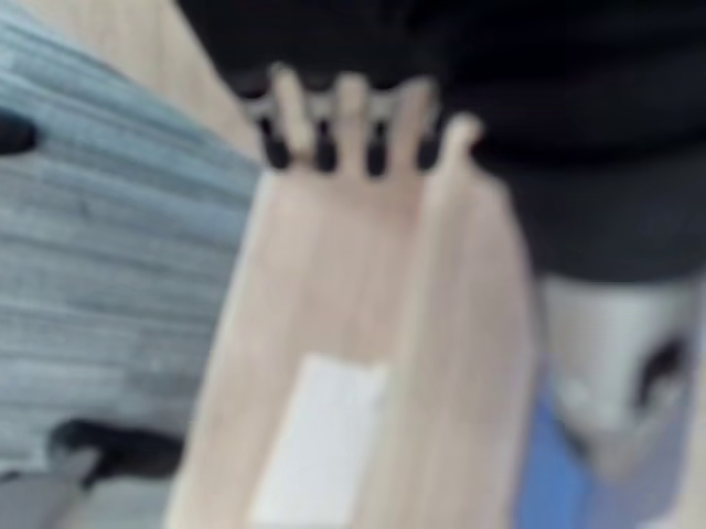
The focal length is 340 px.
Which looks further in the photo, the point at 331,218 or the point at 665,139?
the point at 331,218

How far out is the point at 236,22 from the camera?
0.072 metres

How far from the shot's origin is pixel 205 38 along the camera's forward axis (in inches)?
3.01

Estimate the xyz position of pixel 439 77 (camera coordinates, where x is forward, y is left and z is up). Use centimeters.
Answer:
(8.4, -1.9, 5.1)

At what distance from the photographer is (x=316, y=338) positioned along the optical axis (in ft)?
1.412

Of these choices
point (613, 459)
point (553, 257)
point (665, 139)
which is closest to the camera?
point (665, 139)

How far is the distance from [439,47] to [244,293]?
376mm

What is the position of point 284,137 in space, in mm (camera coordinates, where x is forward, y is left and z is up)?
(134, 30, 58)

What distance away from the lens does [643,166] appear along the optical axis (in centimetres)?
7.1

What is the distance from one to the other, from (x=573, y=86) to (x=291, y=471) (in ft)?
1.481

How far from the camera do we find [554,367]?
14.5 cm

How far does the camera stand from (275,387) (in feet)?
1.360

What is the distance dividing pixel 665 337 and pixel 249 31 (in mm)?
151

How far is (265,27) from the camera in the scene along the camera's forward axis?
72mm

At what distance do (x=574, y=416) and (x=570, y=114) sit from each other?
138mm

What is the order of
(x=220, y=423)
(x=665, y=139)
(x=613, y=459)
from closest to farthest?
(x=665, y=139), (x=613, y=459), (x=220, y=423)

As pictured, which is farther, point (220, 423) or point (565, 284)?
point (220, 423)

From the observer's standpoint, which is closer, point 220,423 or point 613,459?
point 613,459

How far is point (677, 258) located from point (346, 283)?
0.367 meters

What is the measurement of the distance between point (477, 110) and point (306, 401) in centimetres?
39.9

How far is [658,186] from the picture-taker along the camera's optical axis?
0.242ft

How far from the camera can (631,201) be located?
0.078 m

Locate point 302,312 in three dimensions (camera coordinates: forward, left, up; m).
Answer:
(0.425, 0.072, -0.034)
